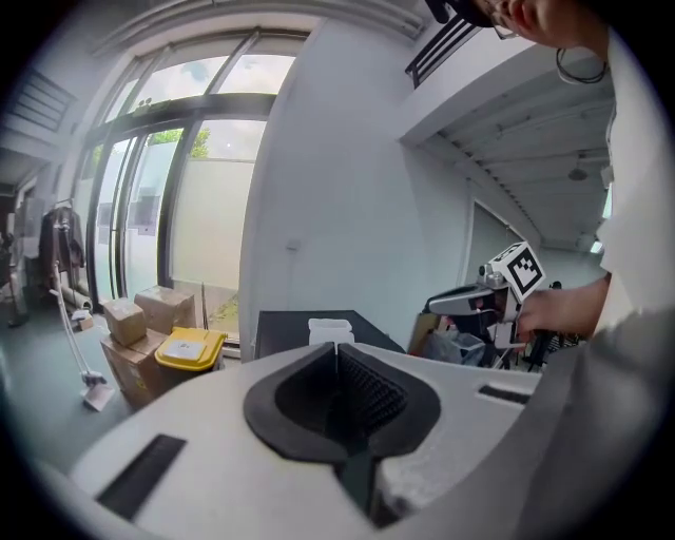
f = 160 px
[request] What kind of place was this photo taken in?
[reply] It is a large indoor room with white walls and tall windows.
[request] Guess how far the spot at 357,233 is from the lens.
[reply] It's about 1.28 m away.
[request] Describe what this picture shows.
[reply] A fisheye view past a gripper's black jaws shows a white-walled room with cardboard boxes, a yellow-lidded bin, a dark table and a person holding a device with a black-and-white marker on it.
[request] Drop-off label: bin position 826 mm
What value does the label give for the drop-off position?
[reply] 826 mm
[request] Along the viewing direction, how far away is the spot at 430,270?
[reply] Roughly 1.54 m from the viewpoint.
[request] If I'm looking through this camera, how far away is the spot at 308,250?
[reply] Somewhere near 1.20 m.
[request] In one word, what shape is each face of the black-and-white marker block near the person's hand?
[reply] Square
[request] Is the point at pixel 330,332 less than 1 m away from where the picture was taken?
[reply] yes
